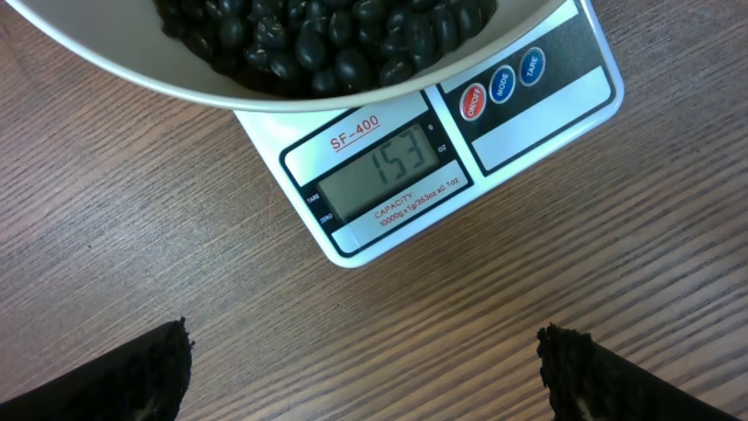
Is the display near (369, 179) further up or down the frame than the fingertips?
Up.
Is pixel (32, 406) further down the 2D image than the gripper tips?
Yes.
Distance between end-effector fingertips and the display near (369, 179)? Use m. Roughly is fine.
About 0.08 m.
